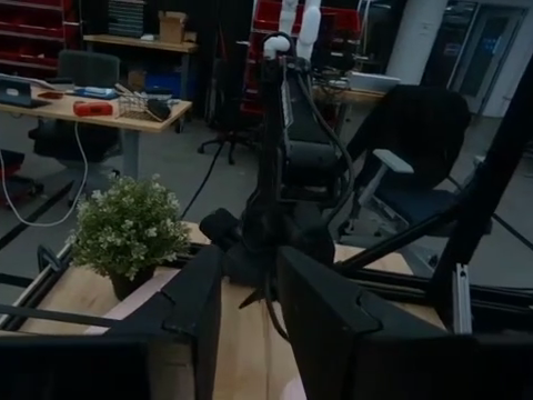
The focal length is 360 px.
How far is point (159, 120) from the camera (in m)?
2.112
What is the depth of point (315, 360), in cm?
7.7
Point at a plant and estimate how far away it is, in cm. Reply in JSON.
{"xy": [130, 237], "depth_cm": 54.2}
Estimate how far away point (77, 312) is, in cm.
60.5
